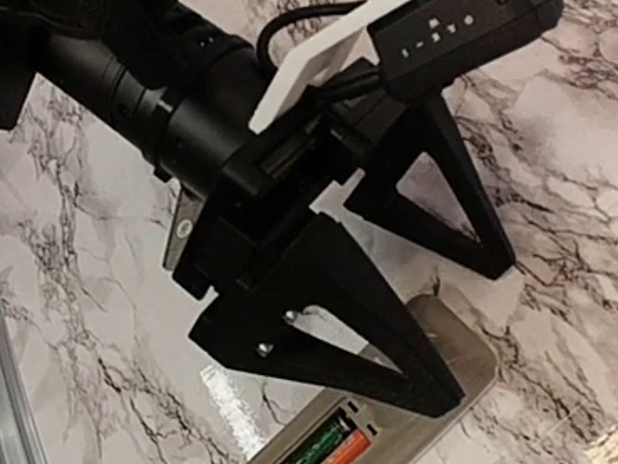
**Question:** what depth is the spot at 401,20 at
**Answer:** 5.6in.

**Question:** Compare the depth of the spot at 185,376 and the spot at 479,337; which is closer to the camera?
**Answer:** The spot at 479,337.

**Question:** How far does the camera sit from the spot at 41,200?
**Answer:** 16.8in.

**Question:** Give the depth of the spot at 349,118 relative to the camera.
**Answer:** 7.3in.

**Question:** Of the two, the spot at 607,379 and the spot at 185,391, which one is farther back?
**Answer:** The spot at 185,391.

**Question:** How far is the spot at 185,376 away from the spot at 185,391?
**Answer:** 0.3in.

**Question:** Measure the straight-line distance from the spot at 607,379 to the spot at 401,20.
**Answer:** 6.2in.

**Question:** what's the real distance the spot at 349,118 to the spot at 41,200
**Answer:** 12.9in.

